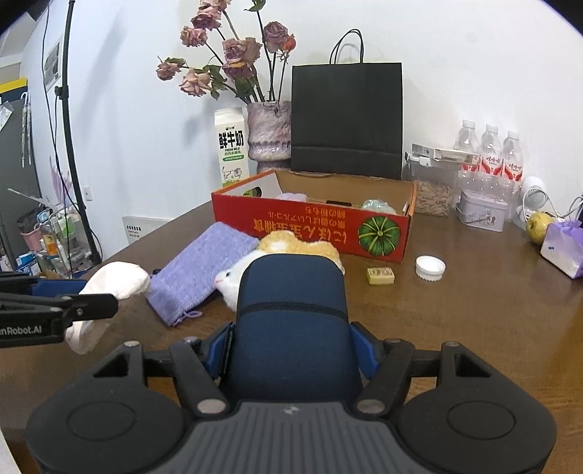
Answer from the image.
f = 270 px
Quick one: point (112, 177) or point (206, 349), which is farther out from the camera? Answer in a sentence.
My answer is point (112, 177).
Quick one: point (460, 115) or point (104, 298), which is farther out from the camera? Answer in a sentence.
My answer is point (460, 115).
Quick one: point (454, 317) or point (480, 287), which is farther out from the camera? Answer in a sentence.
My answer is point (480, 287).
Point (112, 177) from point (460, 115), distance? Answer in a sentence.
It's about 140.2 centimetres.
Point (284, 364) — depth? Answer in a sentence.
That's 10.8 centimetres.
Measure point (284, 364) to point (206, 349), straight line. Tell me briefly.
Around 3.3 centimetres, point to point.
